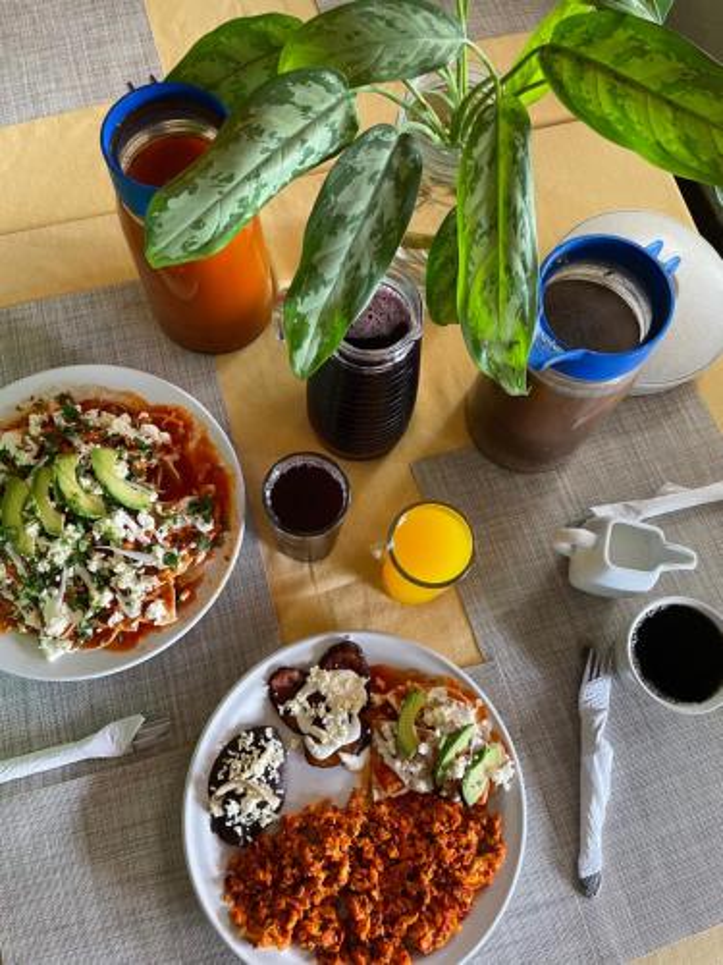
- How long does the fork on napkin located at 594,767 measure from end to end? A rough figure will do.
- 20 cm
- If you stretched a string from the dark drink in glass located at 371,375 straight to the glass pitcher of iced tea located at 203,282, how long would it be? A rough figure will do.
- 16 cm
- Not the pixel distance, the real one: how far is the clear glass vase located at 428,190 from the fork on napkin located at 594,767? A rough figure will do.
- 49 cm
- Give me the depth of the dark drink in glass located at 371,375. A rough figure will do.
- 101 cm
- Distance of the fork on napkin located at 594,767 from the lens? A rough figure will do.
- 104 cm
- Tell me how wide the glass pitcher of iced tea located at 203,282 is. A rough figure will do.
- 11 cm
